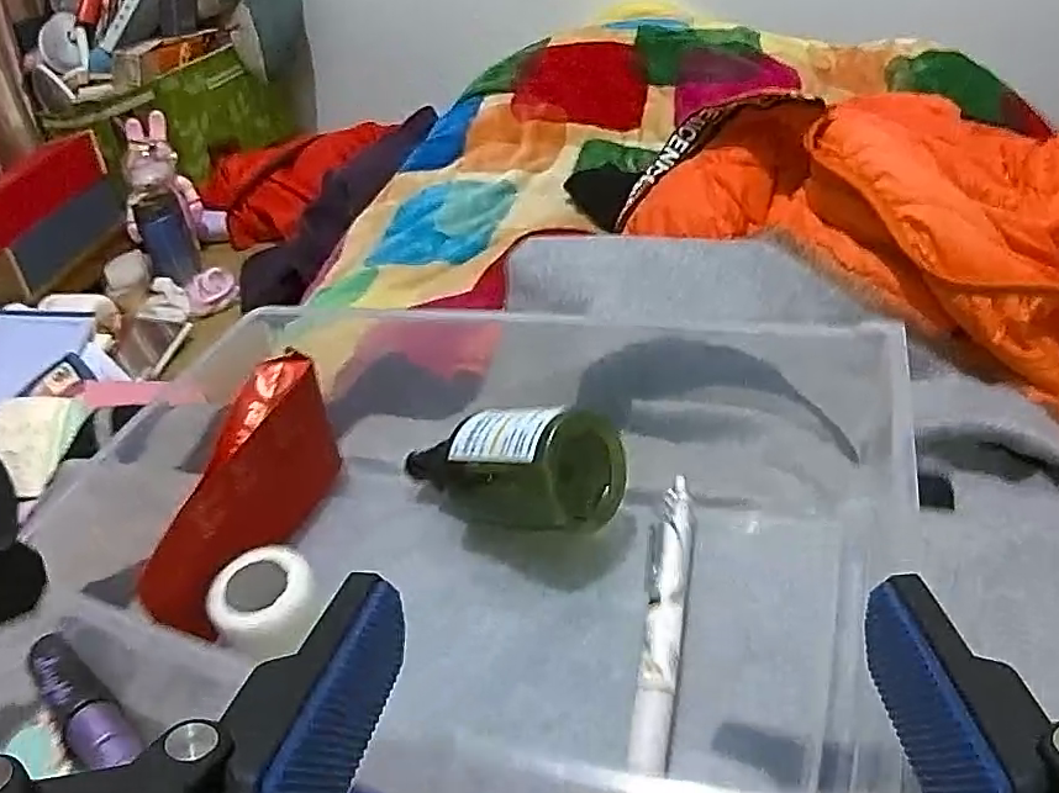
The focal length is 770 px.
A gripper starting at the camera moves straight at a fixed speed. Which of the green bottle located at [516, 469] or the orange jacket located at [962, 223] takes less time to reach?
the green bottle
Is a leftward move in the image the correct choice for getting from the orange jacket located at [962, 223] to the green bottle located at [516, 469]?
yes
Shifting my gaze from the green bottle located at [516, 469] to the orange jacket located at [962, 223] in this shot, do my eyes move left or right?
right
